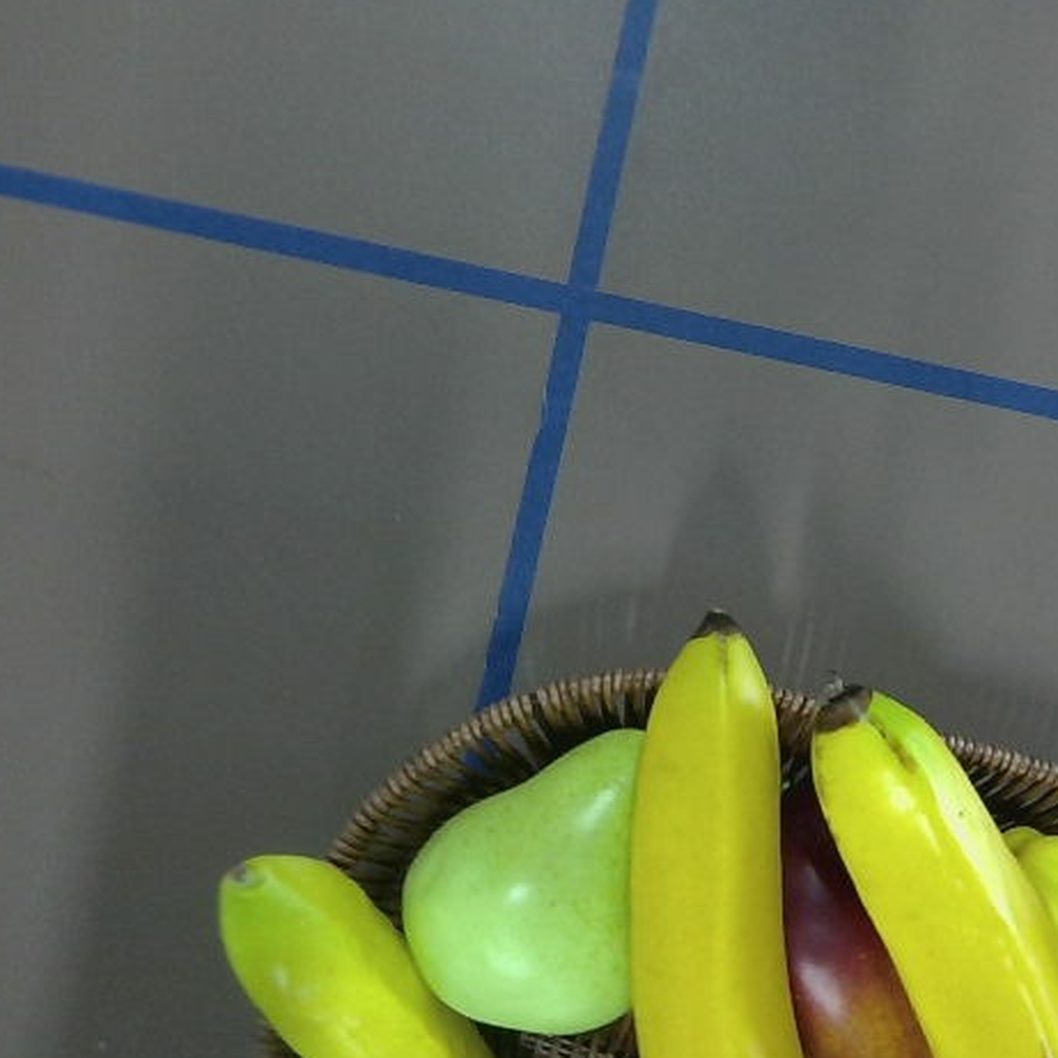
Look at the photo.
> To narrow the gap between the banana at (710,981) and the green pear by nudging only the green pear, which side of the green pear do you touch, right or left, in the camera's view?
left
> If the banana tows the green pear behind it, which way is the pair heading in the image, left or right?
right
